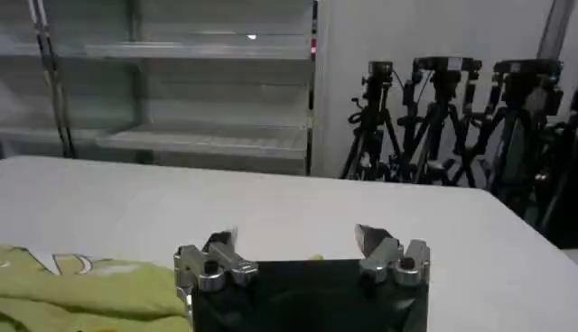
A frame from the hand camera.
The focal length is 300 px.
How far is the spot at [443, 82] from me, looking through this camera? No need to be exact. The estimated depth of the spot at [443, 82] from the camera is 1.14 m.
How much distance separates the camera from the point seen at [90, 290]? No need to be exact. The point seen at [90, 290] sits 0.33 m from the camera.
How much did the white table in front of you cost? I can't tell the table's price from a photo.
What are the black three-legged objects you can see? Tripods
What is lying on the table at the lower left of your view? Yellow-green fabric
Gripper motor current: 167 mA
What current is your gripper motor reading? My gripper motor current reads 167 mA.
